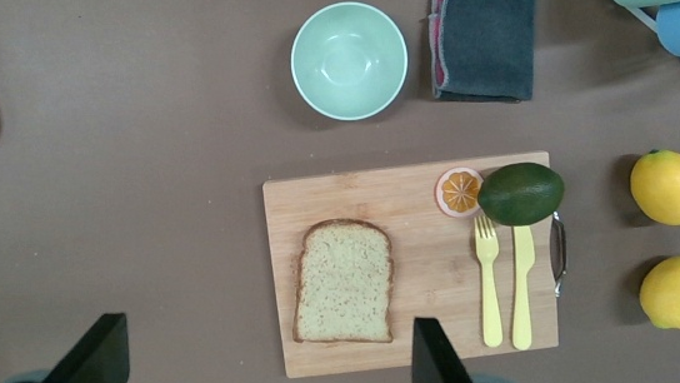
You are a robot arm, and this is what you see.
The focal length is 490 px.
How far sideways must you move the gripper to be aligned with the orange slice near column 458, row 187? Reply in plain English.
Answer:
It's 0.186 m right.
How far in the gripper's pointing direction does the orange slice near column 458, row 187 lie beyond the fingertips? Reply in plain English.
Answer:
Around 0.381 m to go.
